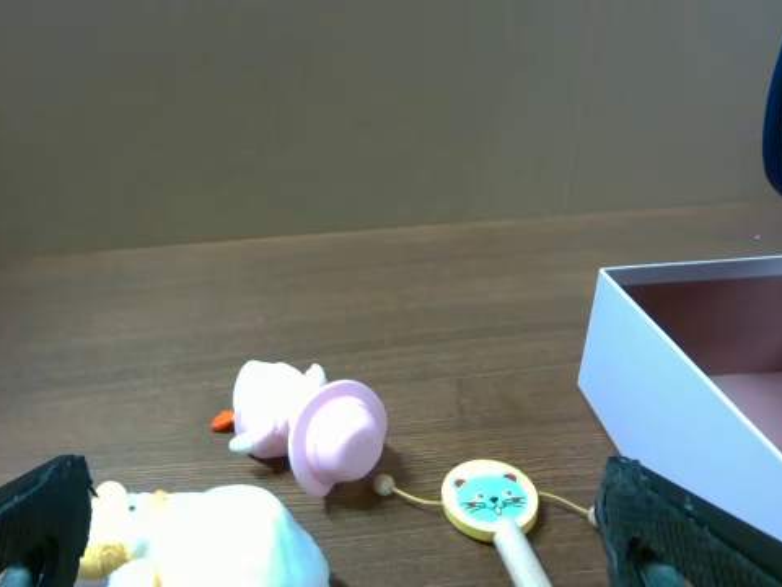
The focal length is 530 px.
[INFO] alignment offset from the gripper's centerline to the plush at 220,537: left by 5.0 cm, then down by 10.7 cm
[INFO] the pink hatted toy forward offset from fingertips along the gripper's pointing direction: 15.2 cm
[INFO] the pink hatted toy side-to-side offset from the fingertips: left by 2.1 cm
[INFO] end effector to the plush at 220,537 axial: 7.5 cm
